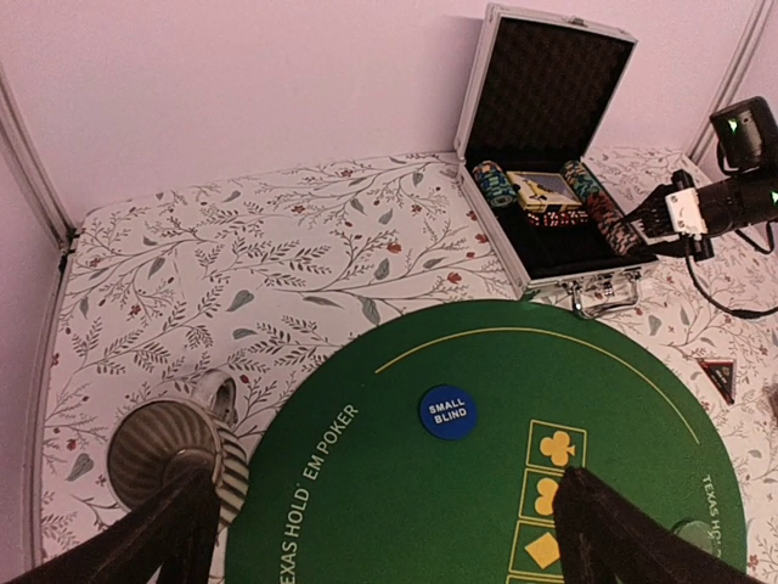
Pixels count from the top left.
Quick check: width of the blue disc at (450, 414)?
about 4.9 centimeters
